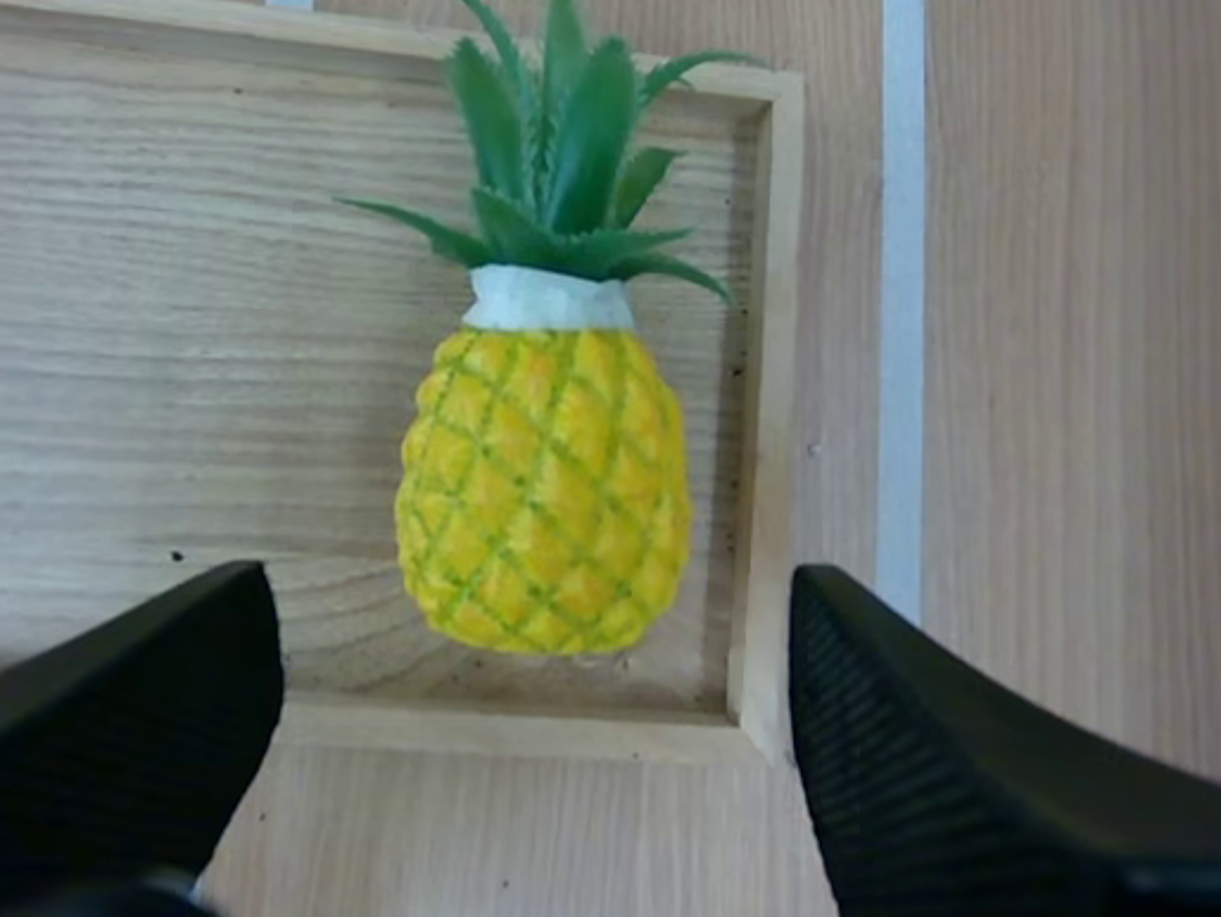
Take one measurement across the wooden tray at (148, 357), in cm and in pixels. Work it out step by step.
Physical span ≈ 15.8 cm
Edge pixels: (306, 740), (345, 16)
Apparent span = √((345 − 306)² + (740 − 16)²) = 725 px
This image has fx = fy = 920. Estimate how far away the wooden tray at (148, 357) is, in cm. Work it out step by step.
Depth = focal length × physical span ÷ apparent span = 920 × 15.8 ÷ 725 = 20.0 cm
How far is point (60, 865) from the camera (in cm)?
7.5
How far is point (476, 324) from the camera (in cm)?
17.6
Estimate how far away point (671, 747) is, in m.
0.196
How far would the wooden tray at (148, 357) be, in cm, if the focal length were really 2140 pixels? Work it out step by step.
Depth = focal length × physical span ÷ apparent span = 2140 × 15.8 ÷ 725 = 46.6 cm
